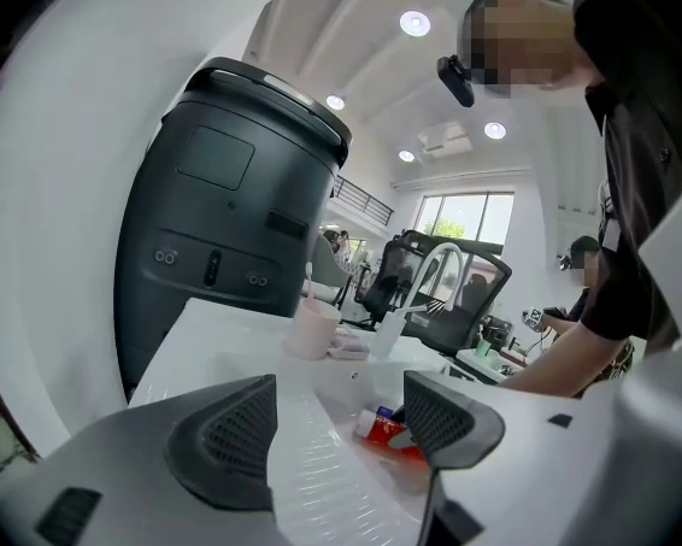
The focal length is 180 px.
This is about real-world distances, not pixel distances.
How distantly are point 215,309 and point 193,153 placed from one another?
34.4cm

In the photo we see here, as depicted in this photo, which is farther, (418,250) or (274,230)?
(418,250)

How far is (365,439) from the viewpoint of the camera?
29.6 cm

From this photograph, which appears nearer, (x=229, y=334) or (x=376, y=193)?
(x=229, y=334)

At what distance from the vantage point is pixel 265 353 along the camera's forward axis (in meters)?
0.26

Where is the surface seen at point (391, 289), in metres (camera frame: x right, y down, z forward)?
(0.426, 0.142, 1.513)

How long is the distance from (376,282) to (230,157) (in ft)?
4.50

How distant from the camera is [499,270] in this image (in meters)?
0.77

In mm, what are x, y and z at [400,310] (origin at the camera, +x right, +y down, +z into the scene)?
(145, 90, 422)

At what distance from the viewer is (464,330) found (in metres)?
0.91

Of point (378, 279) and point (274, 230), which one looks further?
point (378, 279)

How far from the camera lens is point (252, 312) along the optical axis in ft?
1.11

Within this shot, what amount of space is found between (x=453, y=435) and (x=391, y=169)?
291.43 inches

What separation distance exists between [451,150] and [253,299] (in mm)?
6246

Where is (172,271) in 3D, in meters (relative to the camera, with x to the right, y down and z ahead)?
(-0.377, -0.009, 0.325)

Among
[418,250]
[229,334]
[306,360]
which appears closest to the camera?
[229,334]

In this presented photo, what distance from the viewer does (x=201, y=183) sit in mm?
324

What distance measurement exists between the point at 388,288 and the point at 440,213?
17.954 feet

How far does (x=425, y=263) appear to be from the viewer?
1.397ft

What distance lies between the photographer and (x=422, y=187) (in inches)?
233.16

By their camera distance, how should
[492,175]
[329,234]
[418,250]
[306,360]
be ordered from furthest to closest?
[492,175]
[329,234]
[418,250]
[306,360]

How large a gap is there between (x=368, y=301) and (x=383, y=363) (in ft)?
3.87

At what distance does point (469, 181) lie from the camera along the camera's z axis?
4.40 meters
